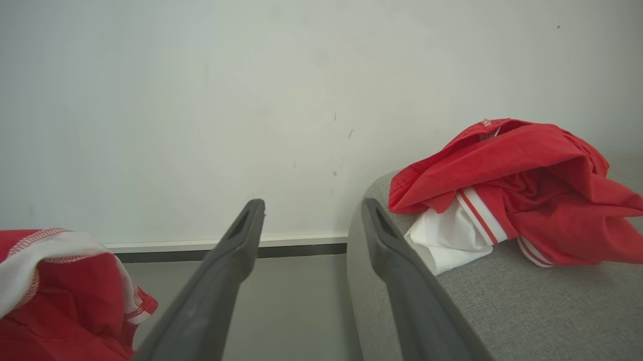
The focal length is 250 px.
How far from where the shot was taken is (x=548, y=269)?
0.652 feet

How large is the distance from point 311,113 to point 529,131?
0.353 metres

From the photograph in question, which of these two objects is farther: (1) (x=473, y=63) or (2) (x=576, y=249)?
(1) (x=473, y=63)

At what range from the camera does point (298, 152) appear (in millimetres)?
508

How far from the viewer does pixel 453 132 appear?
1.625ft

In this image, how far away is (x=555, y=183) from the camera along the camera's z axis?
188 millimetres

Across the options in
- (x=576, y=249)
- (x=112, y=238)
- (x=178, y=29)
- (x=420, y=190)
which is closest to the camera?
(x=576, y=249)

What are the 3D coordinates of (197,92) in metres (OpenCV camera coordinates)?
(-0.228, -0.198, 0.440)

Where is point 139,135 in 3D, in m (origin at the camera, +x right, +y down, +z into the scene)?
(-0.363, -0.129, 0.476)

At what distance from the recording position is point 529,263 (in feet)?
0.680

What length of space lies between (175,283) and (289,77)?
55.0 centimetres

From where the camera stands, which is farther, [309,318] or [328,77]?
[309,318]

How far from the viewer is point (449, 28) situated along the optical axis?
0.399 metres

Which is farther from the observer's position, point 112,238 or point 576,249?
point 112,238

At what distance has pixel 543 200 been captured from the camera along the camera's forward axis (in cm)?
19.3

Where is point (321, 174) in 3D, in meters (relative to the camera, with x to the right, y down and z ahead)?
(-0.001, -0.057, 0.535)

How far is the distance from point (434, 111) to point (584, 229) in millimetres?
366

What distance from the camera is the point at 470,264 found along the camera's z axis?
0.221 metres

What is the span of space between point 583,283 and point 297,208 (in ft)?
1.580

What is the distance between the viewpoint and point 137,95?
43.7cm

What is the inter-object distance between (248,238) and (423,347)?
6.9 cm

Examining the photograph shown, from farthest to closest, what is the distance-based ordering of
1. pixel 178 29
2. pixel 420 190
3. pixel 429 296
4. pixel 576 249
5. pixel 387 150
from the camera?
pixel 387 150 > pixel 178 29 > pixel 420 190 > pixel 576 249 > pixel 429 296

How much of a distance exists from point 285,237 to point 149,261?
0.382m
